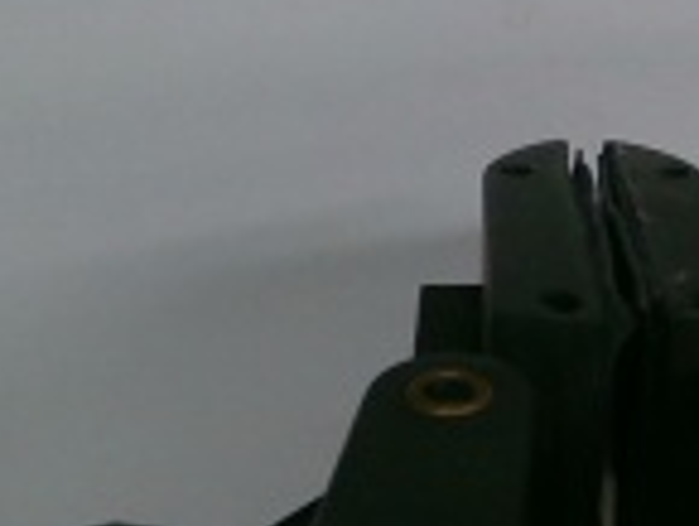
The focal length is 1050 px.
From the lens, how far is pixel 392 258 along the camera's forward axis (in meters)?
0.156

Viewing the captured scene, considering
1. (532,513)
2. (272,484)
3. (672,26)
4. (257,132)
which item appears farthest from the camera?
(672,26)

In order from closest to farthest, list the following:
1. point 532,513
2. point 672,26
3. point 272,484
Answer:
point 532,513 < point 272,484 < point 672,26

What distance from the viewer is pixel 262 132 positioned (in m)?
0.162

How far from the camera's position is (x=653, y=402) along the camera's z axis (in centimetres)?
8.4

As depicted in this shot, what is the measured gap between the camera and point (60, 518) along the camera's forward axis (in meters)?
0.135

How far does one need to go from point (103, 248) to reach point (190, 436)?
0.096ft

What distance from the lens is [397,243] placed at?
15.7 centimetres

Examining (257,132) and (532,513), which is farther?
(257,132)

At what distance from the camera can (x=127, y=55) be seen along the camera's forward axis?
0.539 feet

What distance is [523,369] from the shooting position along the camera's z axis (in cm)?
8.4

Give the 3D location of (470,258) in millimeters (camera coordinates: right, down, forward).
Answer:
(19, -1, 158)

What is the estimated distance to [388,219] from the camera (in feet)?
0.521

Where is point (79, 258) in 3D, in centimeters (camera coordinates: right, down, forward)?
(-3.6, -0.1, 14.9)

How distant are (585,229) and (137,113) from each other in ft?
0.277

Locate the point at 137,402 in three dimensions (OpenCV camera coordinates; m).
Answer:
(-0.027, 0.018, 0.142)

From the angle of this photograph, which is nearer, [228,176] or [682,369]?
[682,369]

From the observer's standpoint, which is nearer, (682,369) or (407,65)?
(682,369)

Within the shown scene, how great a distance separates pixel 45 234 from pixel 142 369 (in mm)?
23

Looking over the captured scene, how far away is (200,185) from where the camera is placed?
157 millimetres

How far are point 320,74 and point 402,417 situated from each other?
0.103 metres
